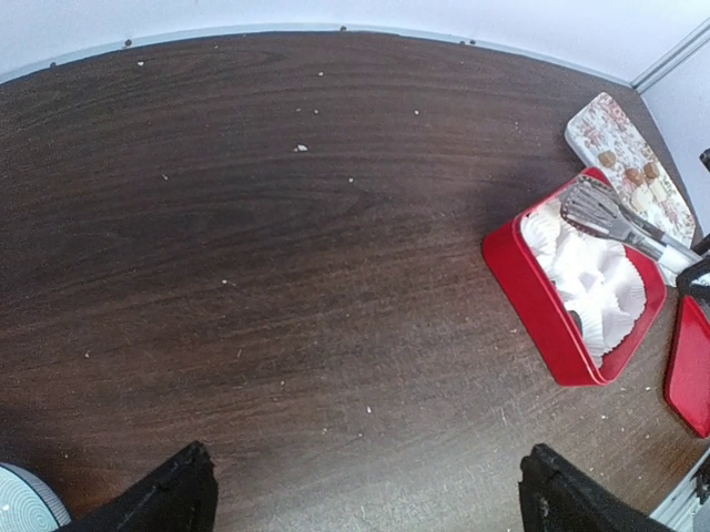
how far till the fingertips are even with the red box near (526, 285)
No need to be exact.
9 inches
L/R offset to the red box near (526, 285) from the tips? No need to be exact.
6 inches to the right
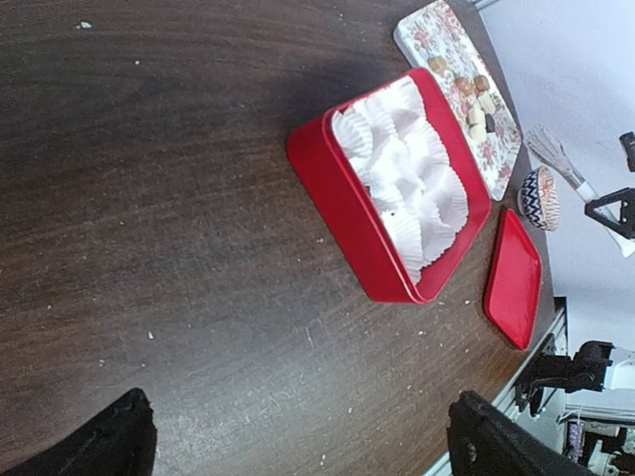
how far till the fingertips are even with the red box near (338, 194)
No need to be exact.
8 inches
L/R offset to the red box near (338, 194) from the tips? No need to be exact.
1 inch to the right
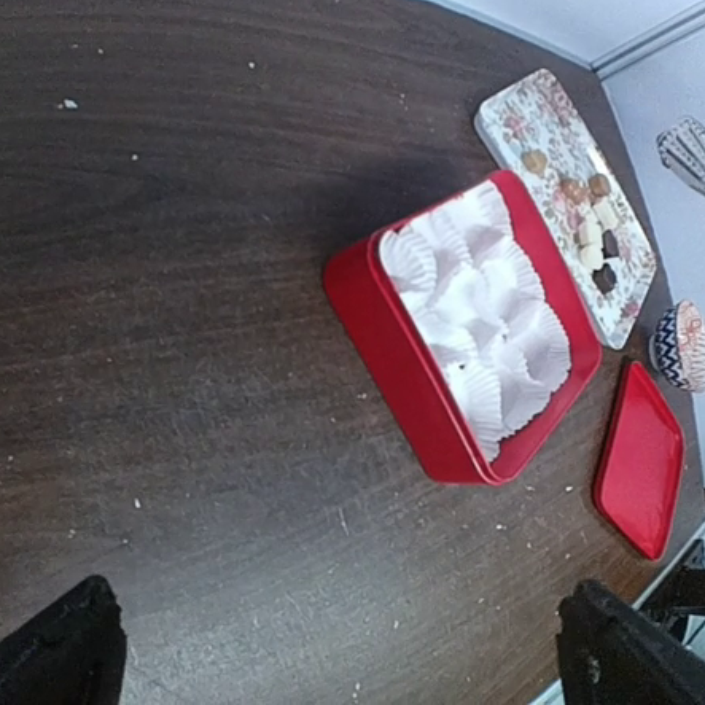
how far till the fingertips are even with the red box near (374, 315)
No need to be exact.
9 inches
